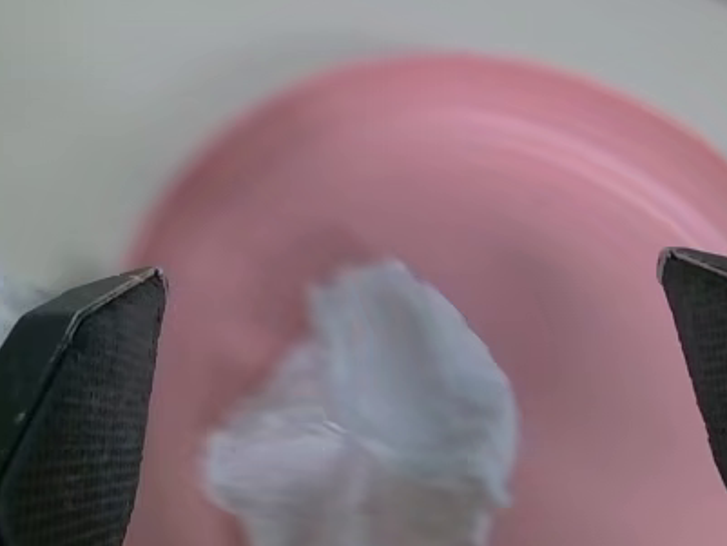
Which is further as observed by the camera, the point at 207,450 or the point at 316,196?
the point at 316,196

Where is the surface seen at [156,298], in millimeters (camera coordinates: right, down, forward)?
(-29, 3, 98)

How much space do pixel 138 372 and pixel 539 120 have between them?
6.34 inches

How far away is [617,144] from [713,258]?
0.132 m

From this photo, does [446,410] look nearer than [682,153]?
Yes

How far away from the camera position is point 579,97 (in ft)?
0.707

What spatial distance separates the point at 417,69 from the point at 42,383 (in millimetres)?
161

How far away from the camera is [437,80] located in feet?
0.671

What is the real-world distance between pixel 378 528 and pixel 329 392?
3.0 centimetres

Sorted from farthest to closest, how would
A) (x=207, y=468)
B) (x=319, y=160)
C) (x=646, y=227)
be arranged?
(x=646, y=227) > (x=319, y=160) > (x=207, y=468)

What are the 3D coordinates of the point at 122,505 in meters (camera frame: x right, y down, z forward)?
(-0.027, 0.026, 0.080)

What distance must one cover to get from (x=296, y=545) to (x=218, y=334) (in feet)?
0.157

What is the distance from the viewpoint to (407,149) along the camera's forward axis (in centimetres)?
19.9

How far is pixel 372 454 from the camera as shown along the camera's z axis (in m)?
0.153

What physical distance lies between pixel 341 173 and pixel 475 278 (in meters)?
0.045

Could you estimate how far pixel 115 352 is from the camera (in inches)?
3.15

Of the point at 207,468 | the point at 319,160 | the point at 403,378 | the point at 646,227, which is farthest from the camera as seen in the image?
the point at 646,227

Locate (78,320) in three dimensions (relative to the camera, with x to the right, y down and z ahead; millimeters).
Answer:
(-29, 5, 73)

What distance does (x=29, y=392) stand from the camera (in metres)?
0.063

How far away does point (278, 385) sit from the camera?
0.157 m

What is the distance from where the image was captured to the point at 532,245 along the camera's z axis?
0.669 feet

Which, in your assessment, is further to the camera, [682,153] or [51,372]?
[682,153]

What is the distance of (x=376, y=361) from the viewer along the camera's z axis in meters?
0.166
